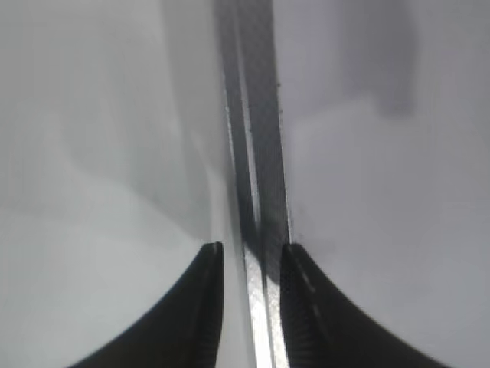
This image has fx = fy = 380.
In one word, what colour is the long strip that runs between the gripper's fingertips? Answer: Grey
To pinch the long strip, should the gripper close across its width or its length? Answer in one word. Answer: Width
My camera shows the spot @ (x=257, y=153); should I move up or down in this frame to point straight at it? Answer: The gripper should go up.
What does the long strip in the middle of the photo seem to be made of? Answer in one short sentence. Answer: It seems to be made of metal.
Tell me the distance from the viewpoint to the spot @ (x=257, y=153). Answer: The spot @ (x=257, y=153) sits about 0.12m away.
